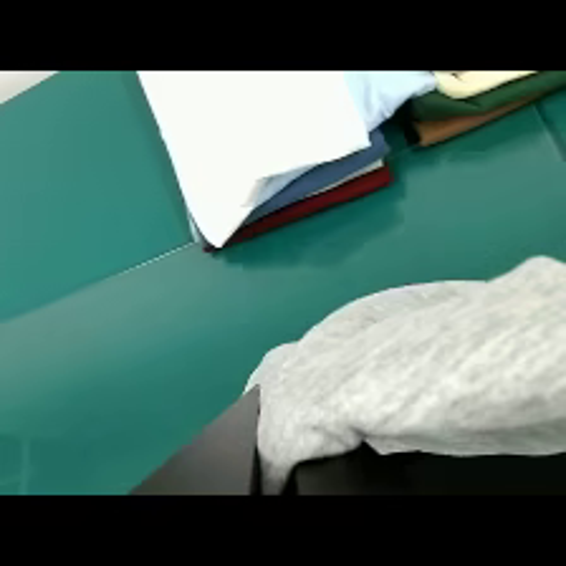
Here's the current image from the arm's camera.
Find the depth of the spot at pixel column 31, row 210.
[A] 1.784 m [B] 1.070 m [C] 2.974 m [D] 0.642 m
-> D
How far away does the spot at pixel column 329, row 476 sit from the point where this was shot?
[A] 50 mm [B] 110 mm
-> B
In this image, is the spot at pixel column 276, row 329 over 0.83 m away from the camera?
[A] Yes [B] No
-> B
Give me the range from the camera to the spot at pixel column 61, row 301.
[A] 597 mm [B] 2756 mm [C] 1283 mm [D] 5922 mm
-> A
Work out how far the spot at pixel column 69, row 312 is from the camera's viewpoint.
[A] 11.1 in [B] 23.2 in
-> B
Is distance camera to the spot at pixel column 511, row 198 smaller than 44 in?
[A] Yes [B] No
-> A
